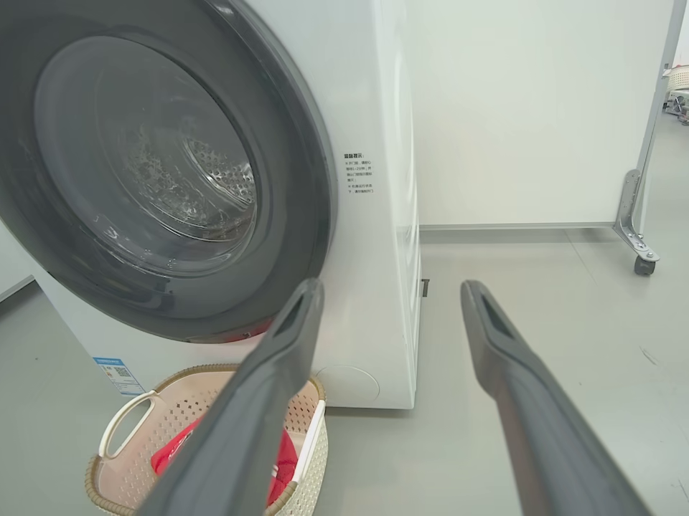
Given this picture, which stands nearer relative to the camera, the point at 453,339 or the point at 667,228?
the point at 453,339

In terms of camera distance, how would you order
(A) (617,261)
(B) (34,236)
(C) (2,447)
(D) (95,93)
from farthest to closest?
(A) (617,261)
(C) (2,447)
(B) (34,236)
(D) (95,93)

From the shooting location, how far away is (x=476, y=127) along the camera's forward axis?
867mm

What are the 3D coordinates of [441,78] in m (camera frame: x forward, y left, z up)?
(0.825, -0.232, 0.432)

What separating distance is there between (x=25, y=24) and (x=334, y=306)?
1.467 feet

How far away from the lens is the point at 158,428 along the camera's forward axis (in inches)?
21.49

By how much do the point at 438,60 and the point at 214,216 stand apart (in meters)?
0.64

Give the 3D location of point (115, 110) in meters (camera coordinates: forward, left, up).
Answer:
(0.441, 0.274, 0.177)

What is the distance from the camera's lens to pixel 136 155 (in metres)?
0.48

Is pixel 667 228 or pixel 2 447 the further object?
pixel 667 228

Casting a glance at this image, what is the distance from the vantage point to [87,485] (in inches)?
16.74

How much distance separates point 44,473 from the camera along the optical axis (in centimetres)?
62.8

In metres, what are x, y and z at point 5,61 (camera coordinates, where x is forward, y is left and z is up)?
(0.384, 0.361, 0.210)

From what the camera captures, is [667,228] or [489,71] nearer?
[489,71]

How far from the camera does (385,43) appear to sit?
334 mm

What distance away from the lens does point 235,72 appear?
1.058 ft

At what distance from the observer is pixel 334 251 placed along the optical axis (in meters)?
0.43

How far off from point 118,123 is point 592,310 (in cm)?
92.4

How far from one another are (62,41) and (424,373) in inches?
27.52

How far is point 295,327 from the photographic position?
89 millimetres

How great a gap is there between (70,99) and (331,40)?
1.099ft

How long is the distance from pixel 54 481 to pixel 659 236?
1501 mm

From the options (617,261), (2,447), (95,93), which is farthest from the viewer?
(617,261)
